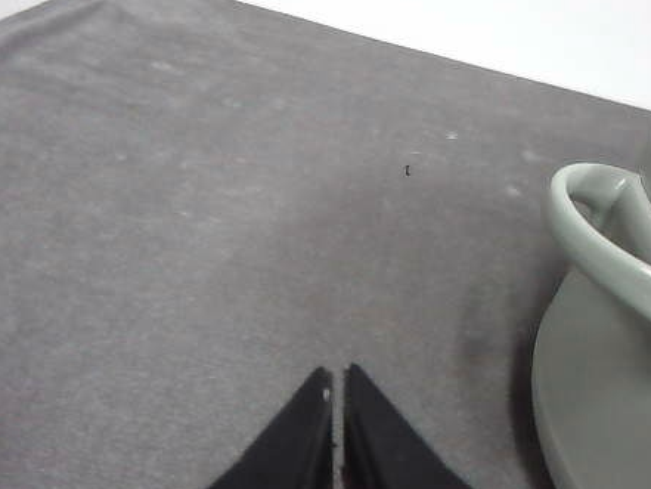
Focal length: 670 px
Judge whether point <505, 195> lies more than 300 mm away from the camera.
Yes.

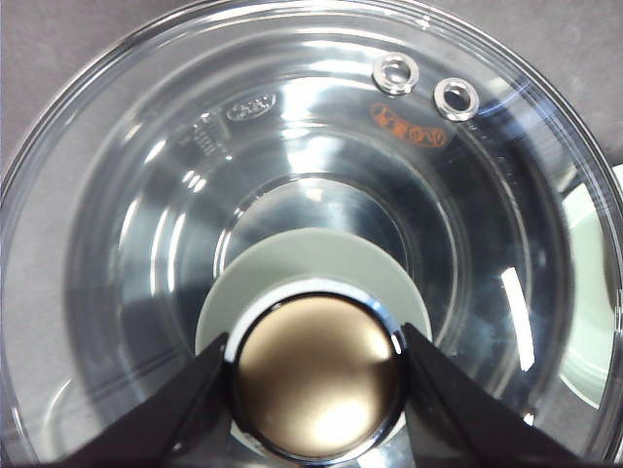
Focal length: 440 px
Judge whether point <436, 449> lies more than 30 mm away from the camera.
Yes.

